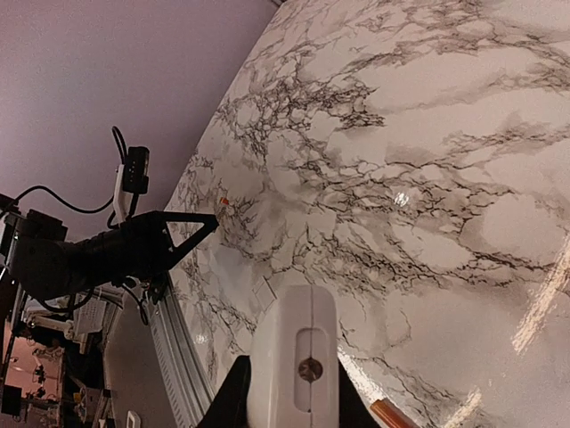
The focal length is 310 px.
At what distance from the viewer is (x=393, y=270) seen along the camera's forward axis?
9.12 inches

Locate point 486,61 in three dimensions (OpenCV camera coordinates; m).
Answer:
(0.190, -0.136, 0.212)

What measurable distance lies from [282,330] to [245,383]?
0.024 meters

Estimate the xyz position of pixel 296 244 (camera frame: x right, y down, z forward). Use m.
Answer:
(0.020, 0.036, 0.332)

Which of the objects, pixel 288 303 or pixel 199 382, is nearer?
pixel 288 303

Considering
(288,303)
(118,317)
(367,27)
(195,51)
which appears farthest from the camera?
(118,317)

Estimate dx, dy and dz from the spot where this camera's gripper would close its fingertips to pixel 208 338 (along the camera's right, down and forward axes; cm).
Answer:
(-10.0, 12.7, 30.7)

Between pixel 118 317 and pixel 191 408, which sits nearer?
pixel 191 408

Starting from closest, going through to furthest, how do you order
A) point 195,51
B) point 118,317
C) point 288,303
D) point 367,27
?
1. point 288,303
2. point 367,27
3. point 195,51
4. point 118,317

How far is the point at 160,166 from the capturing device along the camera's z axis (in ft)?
2.574

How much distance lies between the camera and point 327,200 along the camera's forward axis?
1.046 ft

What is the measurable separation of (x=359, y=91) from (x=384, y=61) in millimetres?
49

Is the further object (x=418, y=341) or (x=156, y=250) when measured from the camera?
(x=156, y=250)

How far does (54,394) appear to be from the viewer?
8.132 ft

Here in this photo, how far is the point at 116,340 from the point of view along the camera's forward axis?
0.802m

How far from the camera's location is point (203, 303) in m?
0.446

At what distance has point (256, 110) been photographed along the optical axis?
0.546 meters

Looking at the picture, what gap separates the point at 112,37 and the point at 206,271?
2.063ft

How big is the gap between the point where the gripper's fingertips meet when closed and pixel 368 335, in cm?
15.7

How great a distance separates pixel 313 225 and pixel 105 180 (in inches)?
25.53

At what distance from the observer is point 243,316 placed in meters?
0.360

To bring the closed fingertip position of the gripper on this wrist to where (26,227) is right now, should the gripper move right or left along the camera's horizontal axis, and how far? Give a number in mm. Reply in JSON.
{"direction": "left", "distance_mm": 298}

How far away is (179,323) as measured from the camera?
19.28 inches

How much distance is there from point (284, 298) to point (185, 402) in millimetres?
441

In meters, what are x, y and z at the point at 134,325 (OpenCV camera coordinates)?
(-0.369, 0.290, 0.693)

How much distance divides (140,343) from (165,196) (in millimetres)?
399

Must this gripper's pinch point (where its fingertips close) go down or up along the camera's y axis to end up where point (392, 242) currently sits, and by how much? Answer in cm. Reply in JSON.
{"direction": "up", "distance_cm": 2.6}
